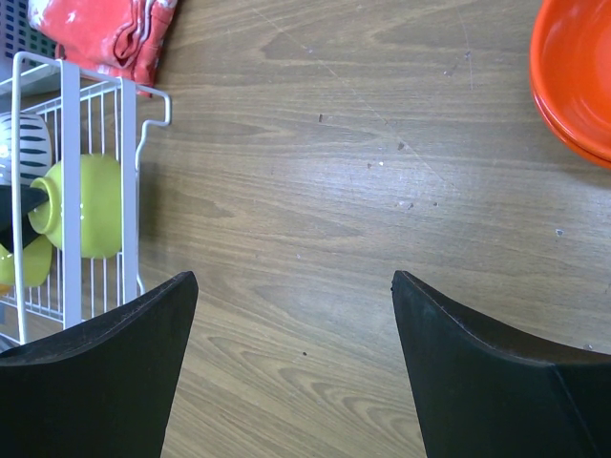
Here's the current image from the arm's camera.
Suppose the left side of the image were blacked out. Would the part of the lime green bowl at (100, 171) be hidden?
Yes
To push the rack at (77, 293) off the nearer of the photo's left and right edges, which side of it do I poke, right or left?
Right
